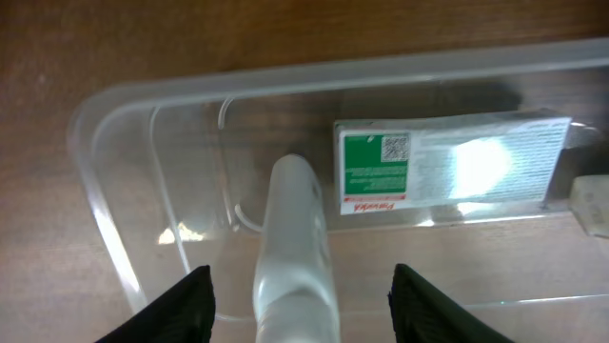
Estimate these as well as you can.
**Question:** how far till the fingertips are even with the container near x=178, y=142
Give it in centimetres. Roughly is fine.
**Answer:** 11

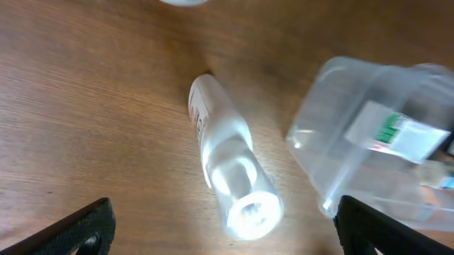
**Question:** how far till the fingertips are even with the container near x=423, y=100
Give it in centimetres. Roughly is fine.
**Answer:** 21

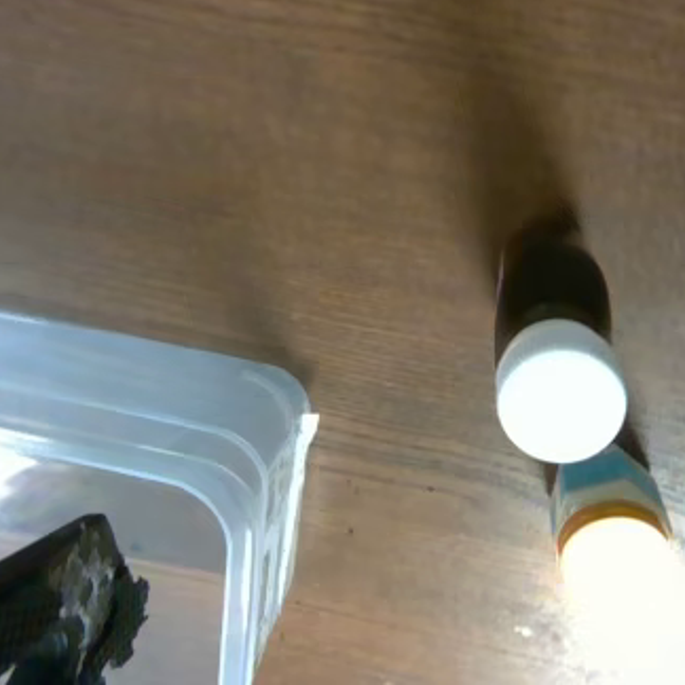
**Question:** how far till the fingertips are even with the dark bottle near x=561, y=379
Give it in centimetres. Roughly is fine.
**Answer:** 6

